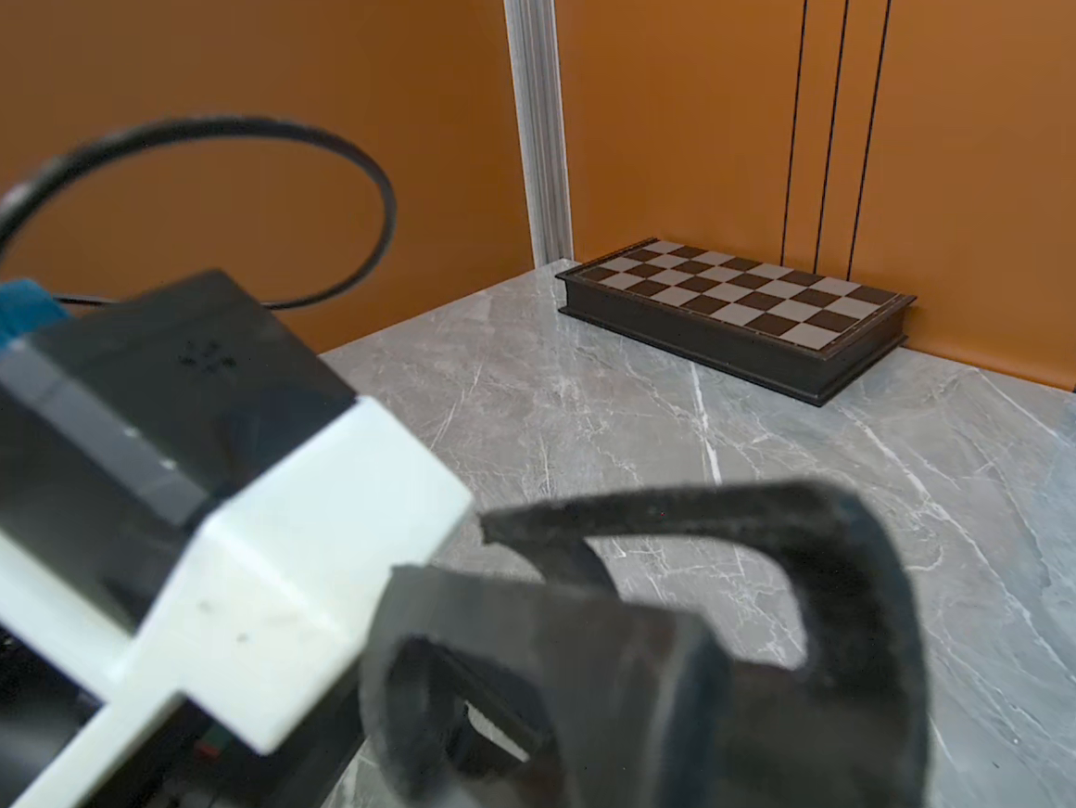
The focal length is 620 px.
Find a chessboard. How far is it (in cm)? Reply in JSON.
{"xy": [792, 327], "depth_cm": 52.1}
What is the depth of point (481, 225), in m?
0.78
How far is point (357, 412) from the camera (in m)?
0.07
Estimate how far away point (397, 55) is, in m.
0.65
